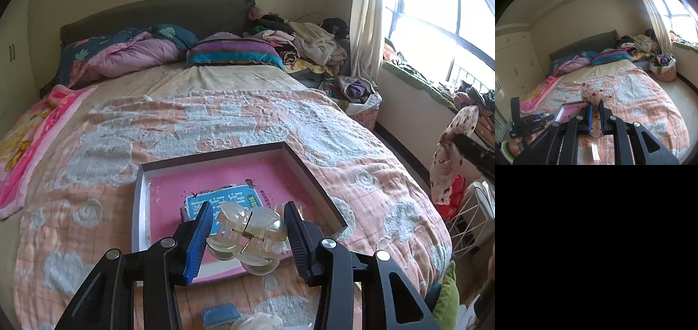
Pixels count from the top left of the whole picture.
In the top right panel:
Prompt: Looking at this photo, what's the depth of the tray @ x=566, y=108, in m? Reply in plain English.
Response: That's 0.503m.

Prompt: Looking at this photo, what's the depth of the sheer ribbon bow @ x=594, y=93, in m? Reply in plain English.
Response: That's 0.126m.

Prompt: Looking at this photo, what's the depth of the spot at pixel x=662, y=85, in m? Reply in plain English.
Response: That's 0.966m.

